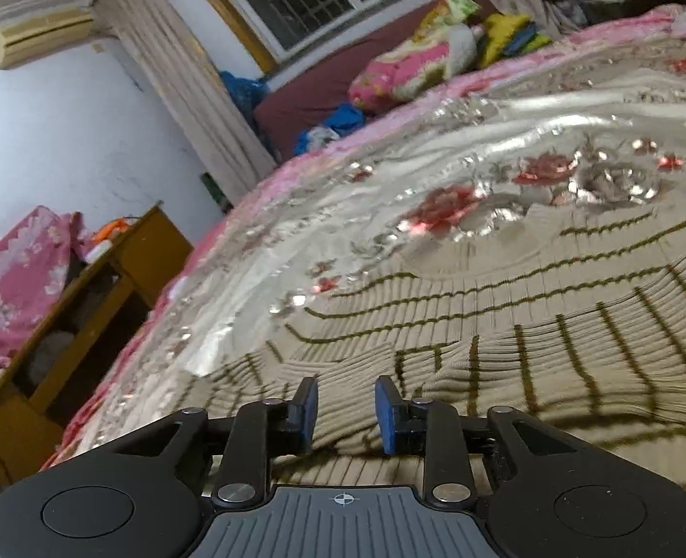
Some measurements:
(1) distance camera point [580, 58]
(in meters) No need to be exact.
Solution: 0.56m
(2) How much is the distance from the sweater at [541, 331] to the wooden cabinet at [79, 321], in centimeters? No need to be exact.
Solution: 139cm
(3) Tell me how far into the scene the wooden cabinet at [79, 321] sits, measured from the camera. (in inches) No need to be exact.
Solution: 42in
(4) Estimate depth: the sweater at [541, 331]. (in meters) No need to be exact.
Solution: 0.18m
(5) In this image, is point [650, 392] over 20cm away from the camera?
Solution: No
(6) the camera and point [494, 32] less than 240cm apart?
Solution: Yes
